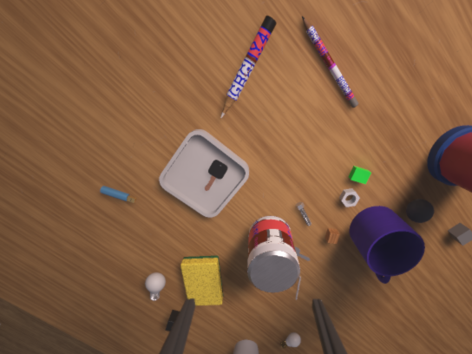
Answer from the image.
1. how much distance between gripper fingers and the key seen at (216, 172)
Measure in cm. Just the number.
29.4
2. In the gripper's frame of reference, is the pen seen at (330, 62) up or down from the jaws' axis, and how much (cm)? Just the number. Use signs: + is down.
-12.4
3. Is the bolt located on the left relative to the gripper in this image? True or false?
False.
4. What is the Euclidean distance from the gripper fingertips to the marker seen at (249, 62) (cm)? Just the number.
30.6
